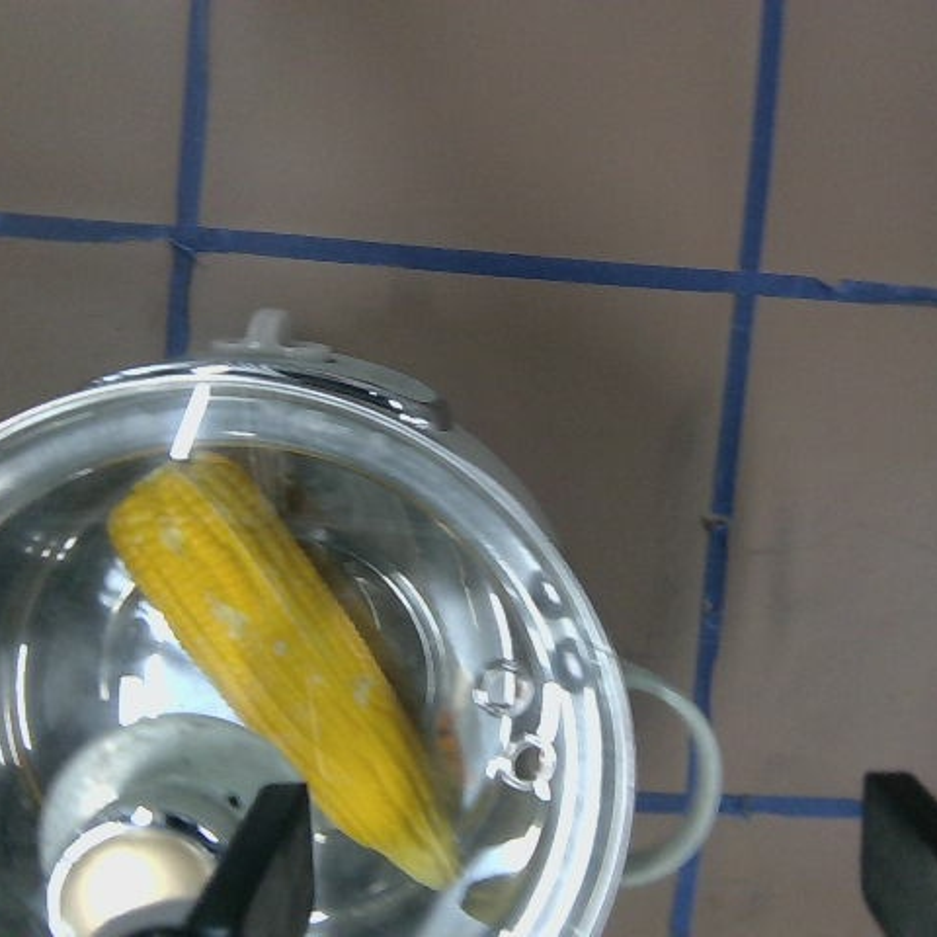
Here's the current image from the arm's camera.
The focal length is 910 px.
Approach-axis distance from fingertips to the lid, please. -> 162 millimeters
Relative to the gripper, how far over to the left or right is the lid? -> left by 185 millimeters
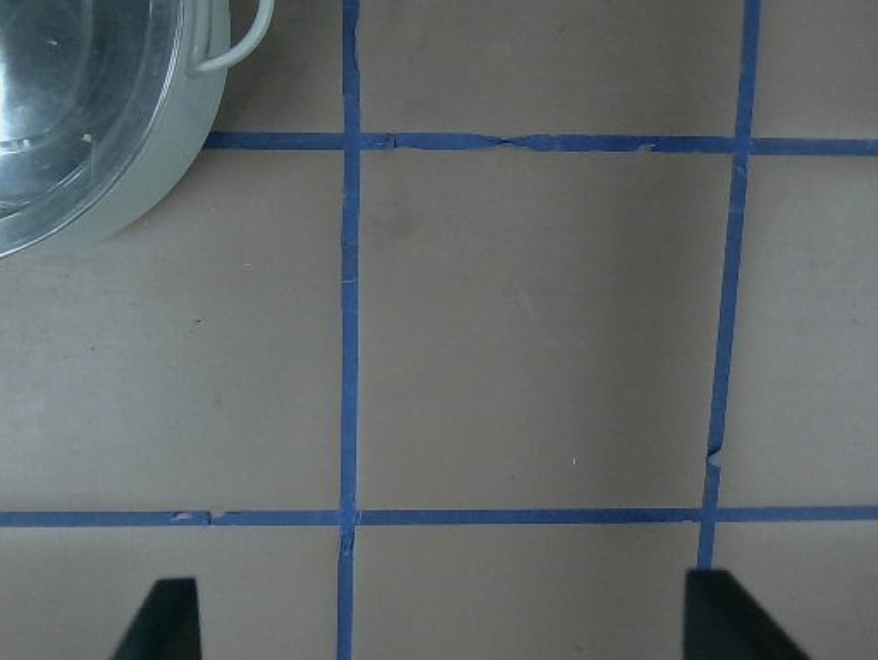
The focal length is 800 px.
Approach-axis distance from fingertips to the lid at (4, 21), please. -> 278 millimeters
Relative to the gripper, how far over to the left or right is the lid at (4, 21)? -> left by 208 millimeters
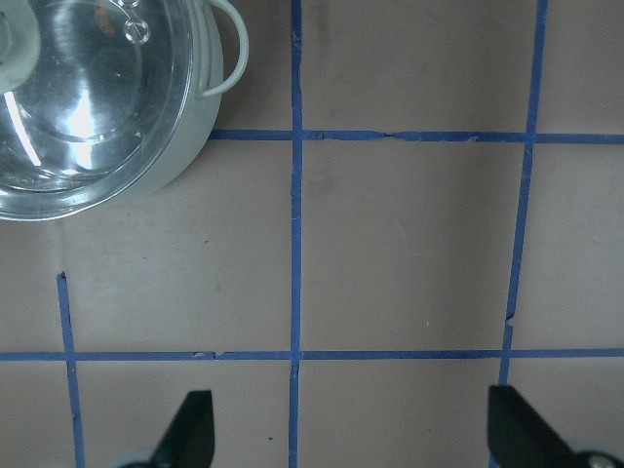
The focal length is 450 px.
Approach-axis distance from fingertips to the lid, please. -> 255 millimeters
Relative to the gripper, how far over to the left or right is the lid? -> left by 203 millimeters
